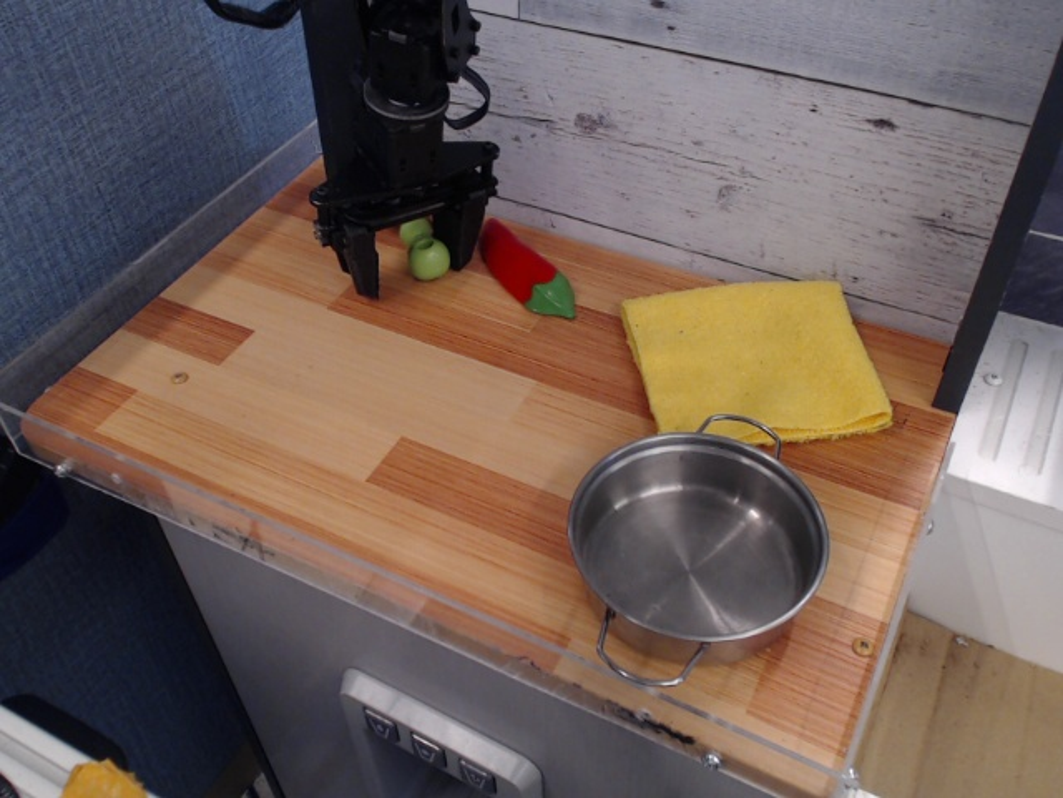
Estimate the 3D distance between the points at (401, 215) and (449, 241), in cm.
4.6
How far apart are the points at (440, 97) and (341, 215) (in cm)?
7.6
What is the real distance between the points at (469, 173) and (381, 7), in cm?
9.7
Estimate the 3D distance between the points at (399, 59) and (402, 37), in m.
0.011
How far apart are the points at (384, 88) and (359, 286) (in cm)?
10.8
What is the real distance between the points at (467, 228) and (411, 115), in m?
0.090
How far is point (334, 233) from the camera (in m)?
0.502
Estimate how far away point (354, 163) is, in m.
0.504
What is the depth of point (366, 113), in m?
0.488
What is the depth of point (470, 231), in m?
0.541
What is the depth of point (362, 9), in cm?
43.9
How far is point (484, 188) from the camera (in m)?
0.526
